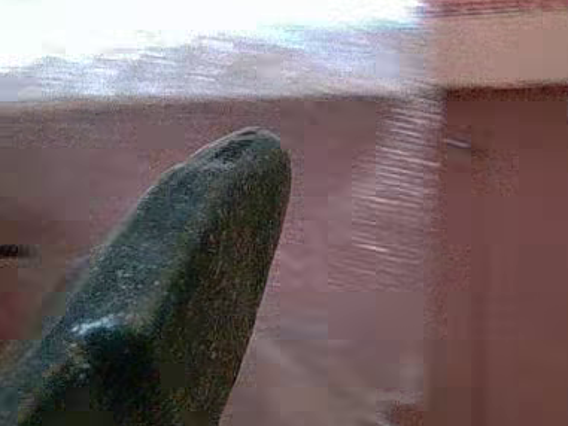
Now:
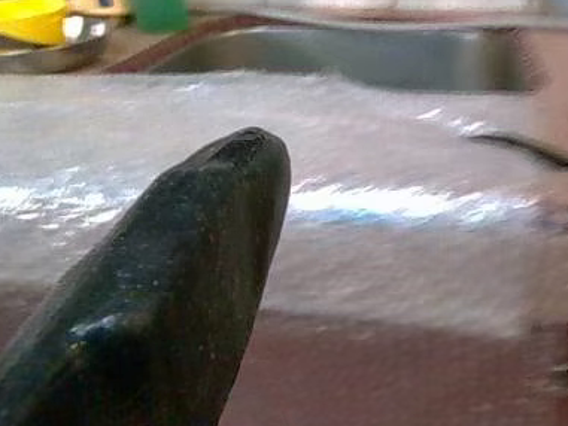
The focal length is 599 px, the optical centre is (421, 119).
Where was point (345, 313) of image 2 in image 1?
[290, 88]
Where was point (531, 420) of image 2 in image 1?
[420, 144]
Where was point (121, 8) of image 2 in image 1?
out of view
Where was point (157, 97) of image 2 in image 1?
out of view
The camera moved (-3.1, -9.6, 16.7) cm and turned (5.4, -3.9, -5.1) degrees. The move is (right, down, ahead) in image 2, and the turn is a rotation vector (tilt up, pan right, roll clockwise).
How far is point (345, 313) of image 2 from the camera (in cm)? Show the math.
Same point in image 1: (290, 88)
Lens distortion: small
Without the rotation = (290, 88) rotated by (-5.4, 3.9, 5.1) degrees = (333, 135)
Parallax in y = 135 - 313 = -178 px
Pixels from centre = 135 - 119 = 16 px
Depth = (focal length * move down - pixels from centre * move ahead) / parallax = (599 * (-9.6) - 16 * 16.7) / (-178) = (-5750.4 - 267.2) / (-178) = -6017.6 / (-178) = 33.8 cm
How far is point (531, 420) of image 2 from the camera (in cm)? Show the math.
Same point in image 1: (420, 144)
Lens distortion: small
Without the rotation = (420, 144) rotated by (-5.4, 3.9, 5.1) degrees = (456, 203)
Parallax in y = 203 - 420 = -217 px
Pixels from centre = 203 - 119 = 84 px
Depth = (focal length * move down - pixels from centre * move ahead) / parallax = (599 * (-9.6) - 84 * 16.7) / (-217) = (-5750.4 - 1402.8) / (-217) = -7153.2 / (-217) = 33.0 cm
